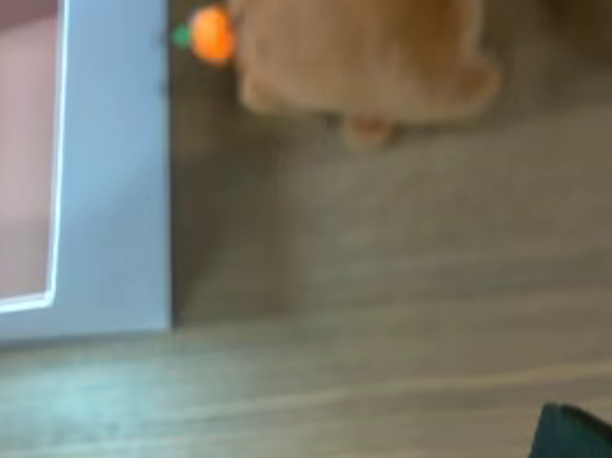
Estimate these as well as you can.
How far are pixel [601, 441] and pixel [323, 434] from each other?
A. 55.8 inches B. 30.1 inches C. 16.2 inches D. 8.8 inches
D
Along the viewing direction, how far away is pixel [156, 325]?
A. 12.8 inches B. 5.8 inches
A
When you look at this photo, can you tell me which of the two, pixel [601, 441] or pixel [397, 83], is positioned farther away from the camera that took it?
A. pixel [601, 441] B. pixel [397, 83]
B
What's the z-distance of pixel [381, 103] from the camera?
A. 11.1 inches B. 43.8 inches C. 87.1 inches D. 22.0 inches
A
